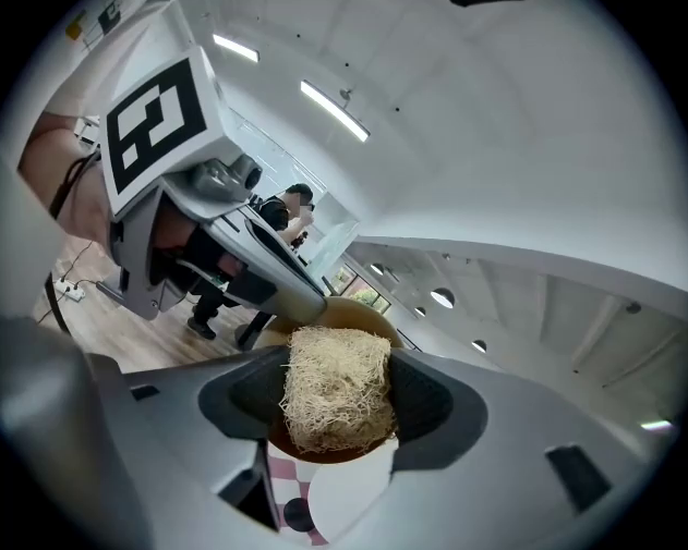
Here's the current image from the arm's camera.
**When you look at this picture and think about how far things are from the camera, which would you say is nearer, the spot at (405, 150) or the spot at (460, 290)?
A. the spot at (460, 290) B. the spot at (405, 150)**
B

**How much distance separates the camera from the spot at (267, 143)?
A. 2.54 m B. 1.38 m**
A

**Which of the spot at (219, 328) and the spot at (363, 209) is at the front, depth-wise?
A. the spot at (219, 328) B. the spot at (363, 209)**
A

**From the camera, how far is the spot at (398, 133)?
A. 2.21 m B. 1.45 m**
A

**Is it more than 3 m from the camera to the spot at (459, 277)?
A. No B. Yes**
B

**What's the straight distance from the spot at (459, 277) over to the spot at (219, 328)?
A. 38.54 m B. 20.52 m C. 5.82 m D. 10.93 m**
C

